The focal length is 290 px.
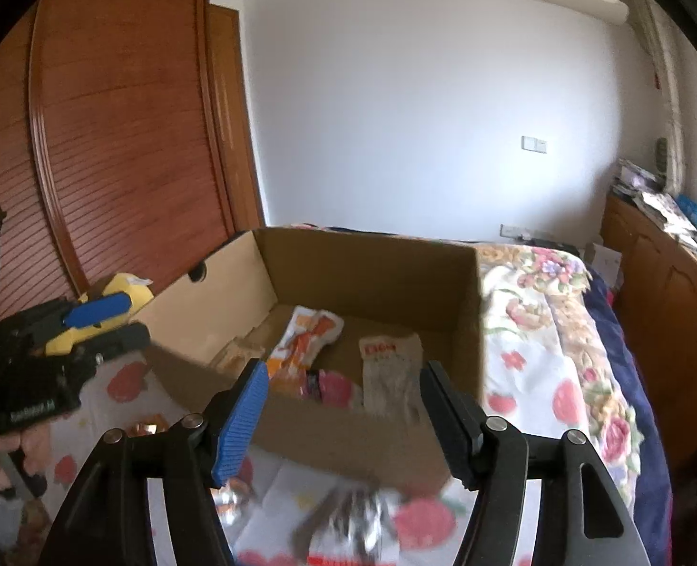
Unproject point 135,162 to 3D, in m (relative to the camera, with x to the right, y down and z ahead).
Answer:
(-0.666, -0.383, 0.688)

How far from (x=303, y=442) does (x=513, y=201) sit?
190.6 cm

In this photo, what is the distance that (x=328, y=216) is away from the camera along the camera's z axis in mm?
2143

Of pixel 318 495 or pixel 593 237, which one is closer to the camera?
pixel 318 495

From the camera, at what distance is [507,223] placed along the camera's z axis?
170.8 centimetres

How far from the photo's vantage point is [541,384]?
0.904 ft

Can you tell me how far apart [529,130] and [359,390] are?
6.025 feet

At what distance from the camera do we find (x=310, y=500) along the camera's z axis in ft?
0.646

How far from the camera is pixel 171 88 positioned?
2.370ft

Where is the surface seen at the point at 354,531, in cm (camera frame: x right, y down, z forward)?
(0.5, 18.1, 15.8)

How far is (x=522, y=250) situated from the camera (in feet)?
3.362

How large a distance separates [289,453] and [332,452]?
0.060 m

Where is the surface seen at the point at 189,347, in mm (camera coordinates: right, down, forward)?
(-181, 73, 294)

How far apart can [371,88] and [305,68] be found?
0.483 metres

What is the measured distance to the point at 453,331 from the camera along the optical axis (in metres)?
0.360

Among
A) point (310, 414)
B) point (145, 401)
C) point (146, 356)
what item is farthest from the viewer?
point (145, 401)

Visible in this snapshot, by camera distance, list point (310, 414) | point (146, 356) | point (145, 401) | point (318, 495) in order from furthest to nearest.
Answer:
point (145, 401), point (146, 356), point (318, 495), point (310, 414)

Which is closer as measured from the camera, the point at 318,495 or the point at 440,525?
the point at 440,525

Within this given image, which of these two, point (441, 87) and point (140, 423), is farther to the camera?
point (441, 87)

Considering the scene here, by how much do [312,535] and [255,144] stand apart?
232.0 centimetres

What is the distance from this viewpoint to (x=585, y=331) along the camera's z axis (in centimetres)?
65.2

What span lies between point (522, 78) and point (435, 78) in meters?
0.543

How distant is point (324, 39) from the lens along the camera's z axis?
4.657 ft
